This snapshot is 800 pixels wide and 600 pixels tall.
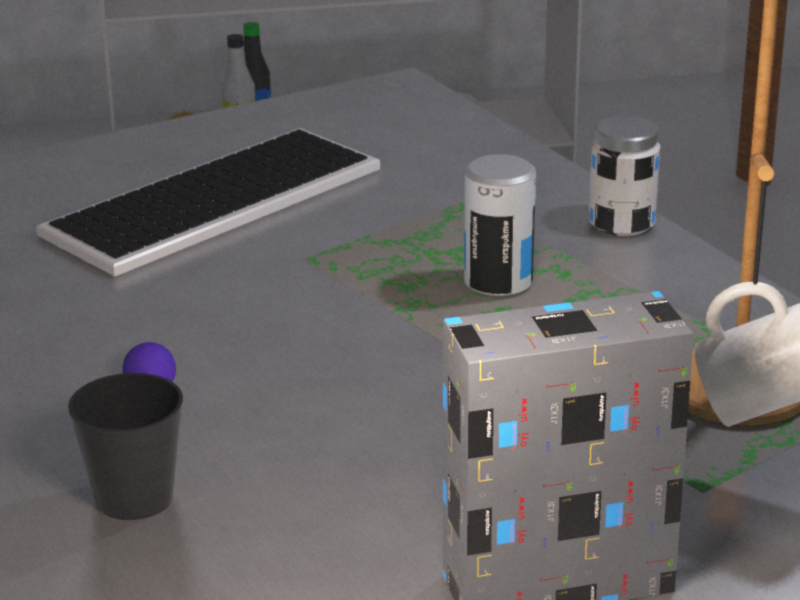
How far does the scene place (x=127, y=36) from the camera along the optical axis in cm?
428.9

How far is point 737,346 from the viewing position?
139.0 cm

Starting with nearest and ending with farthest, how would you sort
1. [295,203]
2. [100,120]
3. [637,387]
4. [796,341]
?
[637,387]
[796,341]
[295,203]
[100,120]

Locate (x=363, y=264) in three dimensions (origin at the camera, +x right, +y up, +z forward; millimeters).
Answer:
(-36, 35, 1798)

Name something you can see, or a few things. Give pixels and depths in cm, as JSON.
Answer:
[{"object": "keyboard", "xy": [205, 201], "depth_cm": 189.5}, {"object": "can", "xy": [499, 225], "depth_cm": 169.4}]

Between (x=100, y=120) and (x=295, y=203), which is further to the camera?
(x=100, y=120)

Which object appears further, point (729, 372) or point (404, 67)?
point (404, 67)

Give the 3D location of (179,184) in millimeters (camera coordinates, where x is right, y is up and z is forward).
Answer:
(-233, 122, 1934)

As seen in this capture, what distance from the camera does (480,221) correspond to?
1699 mm

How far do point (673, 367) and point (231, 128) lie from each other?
98.1 centimetres

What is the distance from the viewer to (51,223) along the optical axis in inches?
72.81

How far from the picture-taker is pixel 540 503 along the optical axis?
1261mm

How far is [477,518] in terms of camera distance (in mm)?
1253

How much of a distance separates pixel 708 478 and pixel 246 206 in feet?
2.080

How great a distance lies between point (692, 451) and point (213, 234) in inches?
23.18

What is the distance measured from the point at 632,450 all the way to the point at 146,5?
2.157 metres

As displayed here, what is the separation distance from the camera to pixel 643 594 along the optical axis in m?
1.321

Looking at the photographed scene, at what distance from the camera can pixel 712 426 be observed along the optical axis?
152.8 centimetres
